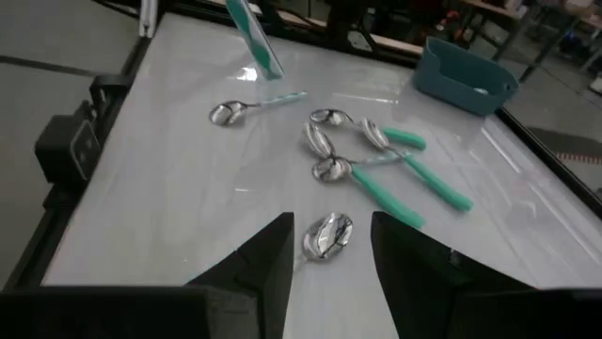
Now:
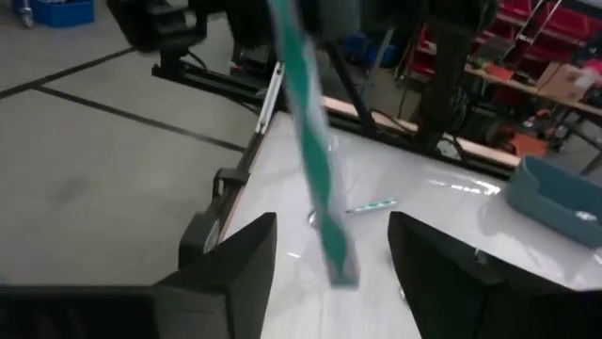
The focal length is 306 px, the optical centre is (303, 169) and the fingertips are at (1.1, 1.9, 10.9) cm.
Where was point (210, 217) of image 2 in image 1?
[76, 118]
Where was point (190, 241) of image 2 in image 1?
[50, 144]
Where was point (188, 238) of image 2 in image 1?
[47, 142]
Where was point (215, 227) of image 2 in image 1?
[86, 126]
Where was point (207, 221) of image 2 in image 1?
[72, 122]
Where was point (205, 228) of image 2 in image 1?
[71, 128]
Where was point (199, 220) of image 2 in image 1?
[61, 121]
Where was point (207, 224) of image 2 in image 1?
[73, 123]
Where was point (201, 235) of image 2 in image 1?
[65, 136]
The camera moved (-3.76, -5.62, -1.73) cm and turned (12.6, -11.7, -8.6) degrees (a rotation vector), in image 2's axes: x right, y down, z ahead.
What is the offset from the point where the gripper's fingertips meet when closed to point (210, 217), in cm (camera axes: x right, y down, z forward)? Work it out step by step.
In image 1: (76, 118)
Lens distortion: small
Corrected for the turn = (76, 118) rotated by (-12.6, 11.7, 8.6) degrees = (168, 163)
Shift in y = 163 - 217 = -54 px
Pixels from centre = 163 - 169 = -6 px
Depth = (focal length * move down - pixels from centre * move ahead) / shift = (306 * (-5.62) - (-6) * (-1.73)) / (-54) = (-1719.72 - 10.38) / (-54) = -1730.1 / (-54) = 32.0 cm
Right of the camera = (x - centre x) * depth / focal length = (210 - 303) * 32.0 / 306 = -9.7 cm
Down from the camera = (y - centre y) * depth / focal length = (217 - 169) * 32.0 / 306 = 5.0 cm
Offset = (right, down, depth) - fingertips = (-9.7, 5.0, 32.0) - (1.1, 1.9, 10.9) = (-10.8, 3.1, 21.1) cm
Is that point where the fingertips would close? no
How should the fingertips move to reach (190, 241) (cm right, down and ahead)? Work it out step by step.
In image 1: (50, 144)
Lens distortion: small
Corrected for the turn = (50, 144) rotated by (-12.6, 11.7, 8.6) degrees = (143, 182)
Shift in y = 182 - 241 = -59 px
Pixels from centre = 182 - 169 = 13 px
Depth = (focal length * move down - pixels from centre * move ahead) / shift = (306 * (-5.62) - 13 * (-1.73)) / (-59) = (-1719.72 - (-22.49)) / (-59) = -1697.23 / (-59) = 28.8 cm
Right of the camera = (x - centre x) * depth / focal length = (190 - 303) * 28.8 / 306 = -10.6 cm
Down from the camera = (y - centre y) * depth / focal length = (241 - 169) * 28.8 / 306 = 6.8 cm
Offset = (right, down, depth) - fingertips = (-10.6, 6.8, 28.8) - (1.1, 1.9, 10.9) = (-11.7, 4.9, 17.9) cm
Is that point where the fingertips would close? no
